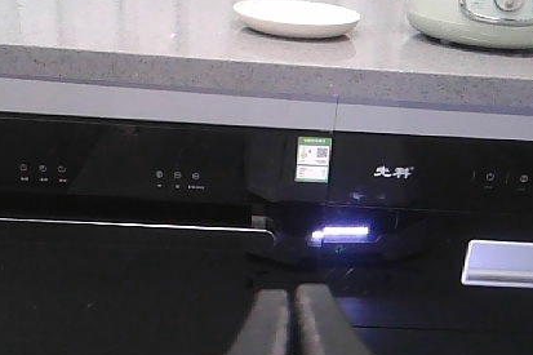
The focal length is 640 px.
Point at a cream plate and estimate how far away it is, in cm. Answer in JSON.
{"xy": [311, 23], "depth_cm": 89.9}
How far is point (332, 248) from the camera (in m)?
0.914
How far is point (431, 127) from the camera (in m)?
0.845
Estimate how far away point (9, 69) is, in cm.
78.8
